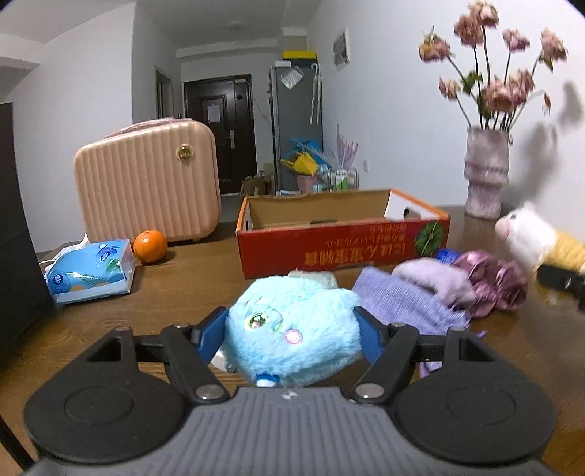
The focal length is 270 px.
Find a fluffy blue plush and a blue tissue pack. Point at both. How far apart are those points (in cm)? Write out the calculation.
Fluffy blue plush: pixel (291, 331), depth: about 12.9 cm
Blue tissue pack: pixel (98, 270), depth: about 31.5 cm
Difference across the image: about 27.1 cm
Depth difference = 31.5 - 12.9 = 18.6 cm
Total distance = sqrt(difference across the image^2 + depth difference^2) = sqrt(27.1^2 + 18.6^2) = 32.9 cm
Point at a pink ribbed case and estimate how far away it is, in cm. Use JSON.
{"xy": [137, 181], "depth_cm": 44.4}
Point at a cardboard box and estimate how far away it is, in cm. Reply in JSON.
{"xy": [320, 232], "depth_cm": 35.7}
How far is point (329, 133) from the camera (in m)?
2.64
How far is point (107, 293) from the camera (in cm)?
32.4
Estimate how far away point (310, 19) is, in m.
2.56
